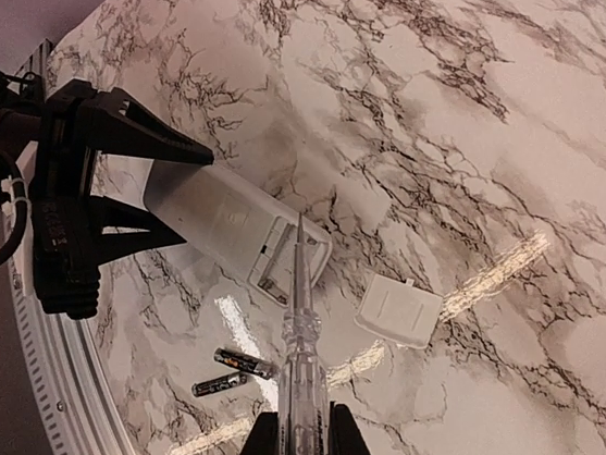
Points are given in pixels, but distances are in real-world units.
Measure the straight-line distance from the spot at <533, 179> to the spot at <3, 371>. A rough figure will do. Answer: Roughly 572 mm in a straight line.
How far from the camera would you say the spot at <514, 103> is? A rough figure will do. Answer: About 233 mm.
How far into the scene is the spot at <330, 167>, counting from the camera? A rough figure will do. Answer: The camera is 265 mm from the spot at <330, 167>.
Let me know the depth of the spot at <449, 189>. A rough figure will do. Answer: 234 mm from the camera.
I want to know how far the spot at <87, 147> is from the camera. A rough figure will do. Answer: That's 168 mm.
What is the depth value of the spot at <533, 179>? A rough figure will do. Answer: The camera is 217 mm from the spot at <533, 179>.
Taking depth into account, what's the distance between the spot at <449, 189> and the spot at <87, 147>? A rough figure will do. Answer: Roughly 218 mm.
Tell me: the spot at <42, 158> or the spot at <3, 371>, which is nearer the camera? Answer: The spot at <42, 158>, by the look of it.
